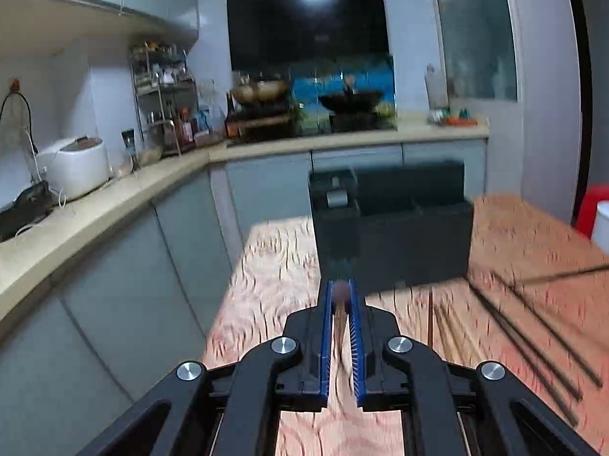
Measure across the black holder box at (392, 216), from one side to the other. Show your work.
True size ≈ 16.1 cm
Edges: (388, 167), (398, 287)
Apparent size = √((398 - 388)² + (287 - 167)²) = 120 px
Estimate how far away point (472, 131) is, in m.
1.132
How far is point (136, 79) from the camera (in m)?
1.091
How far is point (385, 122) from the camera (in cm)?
143.2
